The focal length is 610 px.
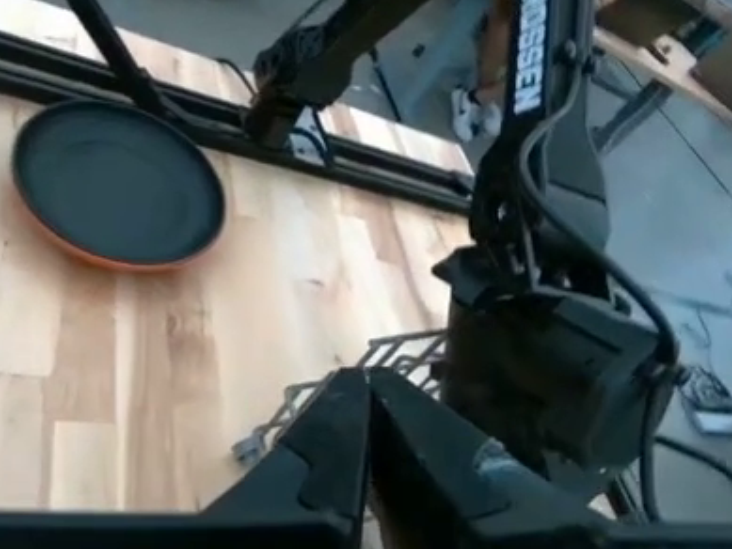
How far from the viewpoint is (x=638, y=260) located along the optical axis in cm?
308.8

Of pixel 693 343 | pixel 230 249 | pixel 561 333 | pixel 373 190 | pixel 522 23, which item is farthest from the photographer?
pixel 693 343

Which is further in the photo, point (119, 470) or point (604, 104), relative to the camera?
point (604, 104)

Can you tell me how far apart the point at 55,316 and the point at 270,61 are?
0.354m

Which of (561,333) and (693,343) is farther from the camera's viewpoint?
(693,343)

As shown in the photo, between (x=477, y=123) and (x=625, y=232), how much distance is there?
37.50 inches

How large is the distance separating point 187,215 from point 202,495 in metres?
0.262

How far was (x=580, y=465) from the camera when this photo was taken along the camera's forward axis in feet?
1.066

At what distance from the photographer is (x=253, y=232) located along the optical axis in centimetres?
63.9

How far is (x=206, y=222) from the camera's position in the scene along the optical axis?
57.0 cm

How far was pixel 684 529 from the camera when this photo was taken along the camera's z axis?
0.036 meters

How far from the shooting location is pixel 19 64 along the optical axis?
58.9cm

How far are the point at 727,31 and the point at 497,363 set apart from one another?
3055 mm

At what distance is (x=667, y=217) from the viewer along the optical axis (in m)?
3.663

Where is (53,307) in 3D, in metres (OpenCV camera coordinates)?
(-0.248, 0.026, 0.459)

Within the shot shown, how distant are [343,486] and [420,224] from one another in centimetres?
77.5

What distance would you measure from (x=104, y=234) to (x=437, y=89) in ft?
9.421

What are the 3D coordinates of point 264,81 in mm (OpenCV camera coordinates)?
(-114, -214, 666)

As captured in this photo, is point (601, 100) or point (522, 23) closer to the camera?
point (522, 23)

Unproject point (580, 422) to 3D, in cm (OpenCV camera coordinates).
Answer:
(10.6, 7.4, 31.4)

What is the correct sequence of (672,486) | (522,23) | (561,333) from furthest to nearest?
(672,486), (522,23), (561,333)

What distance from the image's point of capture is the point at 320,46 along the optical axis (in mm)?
596

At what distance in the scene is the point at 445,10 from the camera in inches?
134.81
